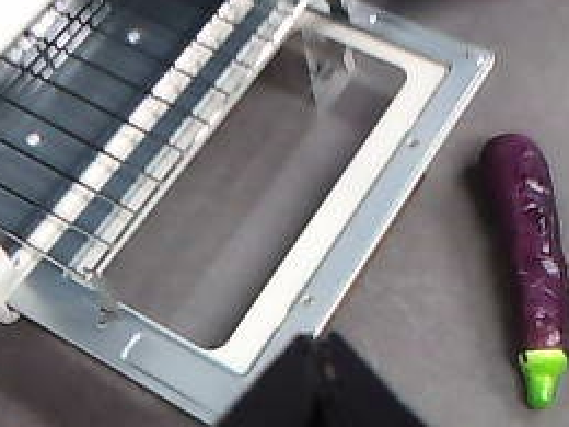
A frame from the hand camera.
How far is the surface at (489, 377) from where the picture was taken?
I'd estimate 570 millimetres.
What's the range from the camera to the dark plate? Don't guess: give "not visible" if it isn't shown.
not visible
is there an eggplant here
yes
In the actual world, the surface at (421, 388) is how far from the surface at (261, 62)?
Best guess: 240 millimetres.
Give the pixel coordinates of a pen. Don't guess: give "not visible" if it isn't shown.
not visible
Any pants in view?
no
